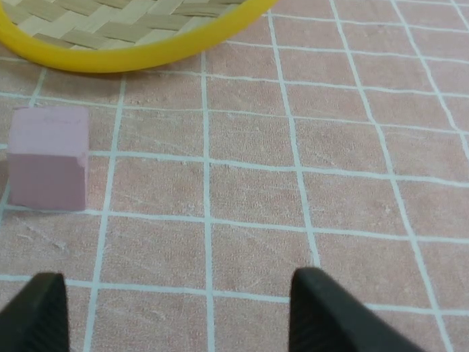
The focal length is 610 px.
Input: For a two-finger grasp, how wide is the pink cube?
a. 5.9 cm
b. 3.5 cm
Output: b
